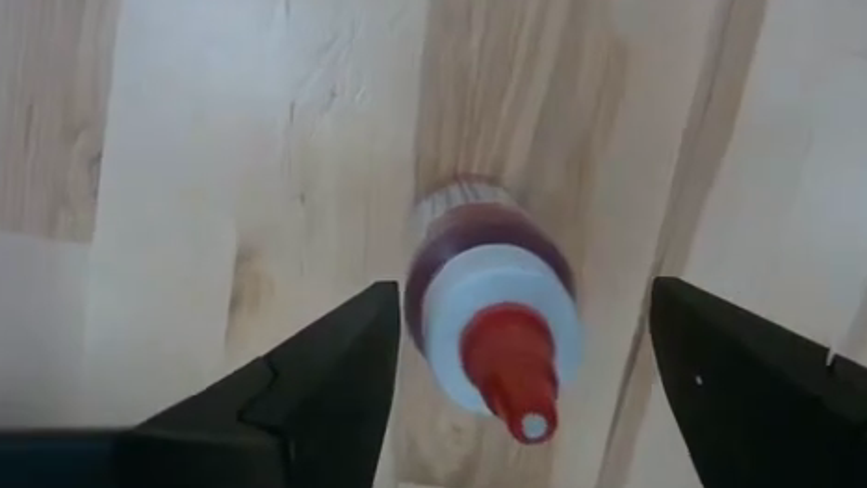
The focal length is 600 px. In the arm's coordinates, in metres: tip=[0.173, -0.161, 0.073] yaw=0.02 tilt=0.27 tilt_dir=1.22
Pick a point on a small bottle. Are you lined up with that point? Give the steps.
Small bottle: at (489, 297)
Where the gripper would land: (532, 305)
Gap right in the image ≈ -0.009 m
Gap up in the image ≈ 0.003 m
Image right, in the arm's axes = (cos(yaw), sin(yaw)) = (cos(0.02), sin(0.02)) = (1.000, 0.020)
Image up, in the arm's axes = (-sin(yaw), cos(yaw)) = (-0.020, 1.000)
Move = gap right * image right + gap up * image up = -0.009 * (1.000, 0.020) + 0.003 * (-0.020, 1.000) = (-0.009, 0.003) m
New position = tip + move = (0.173, -0.161) + (-0.009, 0.003) = (0.164, -0.158) m
Distance to move = sqrt((-0.009)^2 + 0.003^2) = 0.009 m
Lined up (within 0.02 m)? 0.009 < 0.02, so yes
